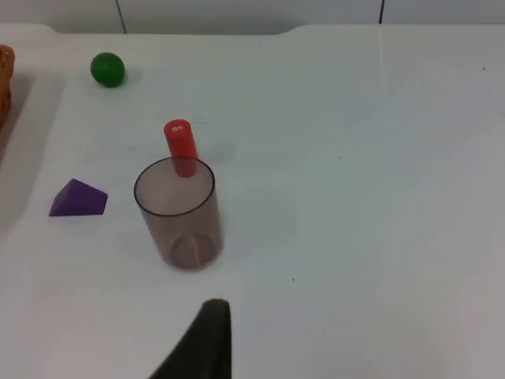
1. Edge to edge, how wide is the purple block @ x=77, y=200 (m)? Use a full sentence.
The true width of the purple block @ x=77, y=200 is 0.037 metres.
